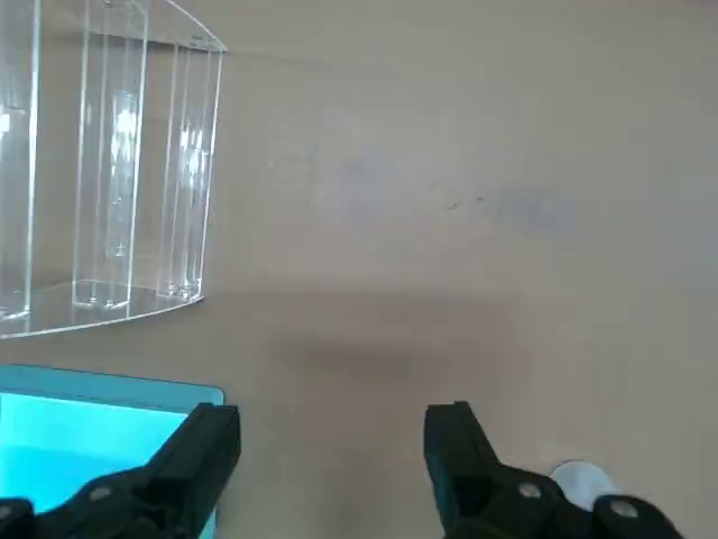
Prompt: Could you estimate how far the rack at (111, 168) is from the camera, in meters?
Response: Roughly 0.547 m

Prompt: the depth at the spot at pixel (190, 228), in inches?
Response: Roughly 21.9 in

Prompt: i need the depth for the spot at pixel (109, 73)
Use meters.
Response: Roughly 0.531 m

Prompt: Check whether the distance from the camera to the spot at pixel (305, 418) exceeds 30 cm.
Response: Yes

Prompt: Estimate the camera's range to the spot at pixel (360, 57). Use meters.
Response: Roughly 0.529 m

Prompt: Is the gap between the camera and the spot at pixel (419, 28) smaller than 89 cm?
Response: Yes

